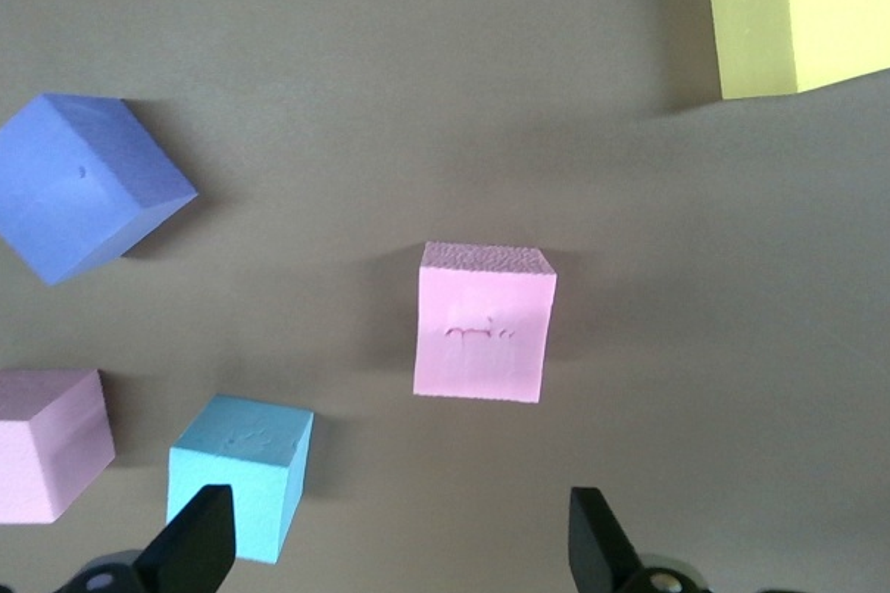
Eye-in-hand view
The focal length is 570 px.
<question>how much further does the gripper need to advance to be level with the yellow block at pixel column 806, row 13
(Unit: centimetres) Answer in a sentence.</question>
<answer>Along where the gripper points, the separation between its tips and the yellow block at pixel column 806, row 13 is 7.0 cm.</answer>
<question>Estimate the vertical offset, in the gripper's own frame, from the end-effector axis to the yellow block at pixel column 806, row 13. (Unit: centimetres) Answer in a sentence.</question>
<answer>The up/down offset of the yellow block at pixel column 806, row 13 from the tool axis, in the gripper frame, is 16.9 cm up.</answer>
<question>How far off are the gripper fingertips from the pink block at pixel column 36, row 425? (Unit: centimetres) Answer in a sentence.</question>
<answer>Right now, the pink block at pixel column 36, row 425 is 22.1 cm from the gripper tips.</answer>
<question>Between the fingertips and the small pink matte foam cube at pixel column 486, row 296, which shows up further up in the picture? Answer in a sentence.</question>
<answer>In the picture, the small pink matte foam cube at pixel column 486, row 296 appears further up.</answer>
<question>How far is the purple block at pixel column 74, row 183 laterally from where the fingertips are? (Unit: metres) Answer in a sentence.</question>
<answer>Measured left/right from the fingertips, the purple block at pixel column 74, row 183 sits 0.145 m left.</answer>
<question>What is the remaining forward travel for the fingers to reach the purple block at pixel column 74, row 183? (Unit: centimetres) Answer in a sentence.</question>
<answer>The gripper's remaining advance to be level with the purple block at pixel column 74, row 183 is 8.8 cm.</answer>
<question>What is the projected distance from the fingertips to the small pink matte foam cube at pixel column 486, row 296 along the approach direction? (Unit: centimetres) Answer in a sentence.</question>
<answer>Only counting the approach direction, the small pink matte foam cube at pixel column 486, row 296 is forward of the fingertip plane by 9.8 cm.</answer>
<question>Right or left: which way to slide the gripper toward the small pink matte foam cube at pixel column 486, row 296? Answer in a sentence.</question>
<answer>In the photo, the small pink matte foam cube at pixel column 486, row 296 is found to the right of the gripper.</answer>
